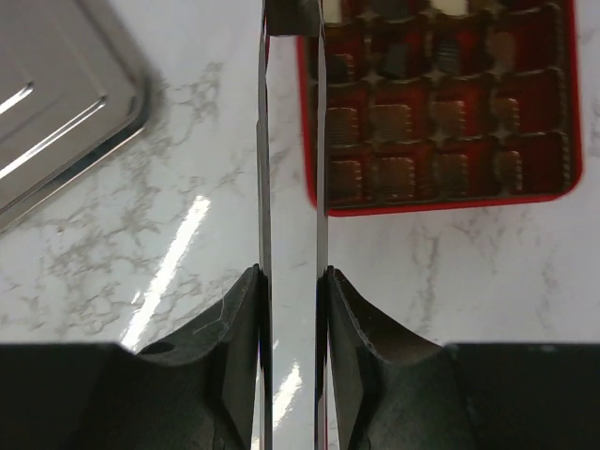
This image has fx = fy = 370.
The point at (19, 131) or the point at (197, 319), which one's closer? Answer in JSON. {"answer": "point at (197, 319)"}
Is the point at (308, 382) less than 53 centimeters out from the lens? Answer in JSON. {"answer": true}
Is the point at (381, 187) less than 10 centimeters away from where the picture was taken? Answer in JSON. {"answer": false}
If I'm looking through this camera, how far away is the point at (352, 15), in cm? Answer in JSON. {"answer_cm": 25.2}
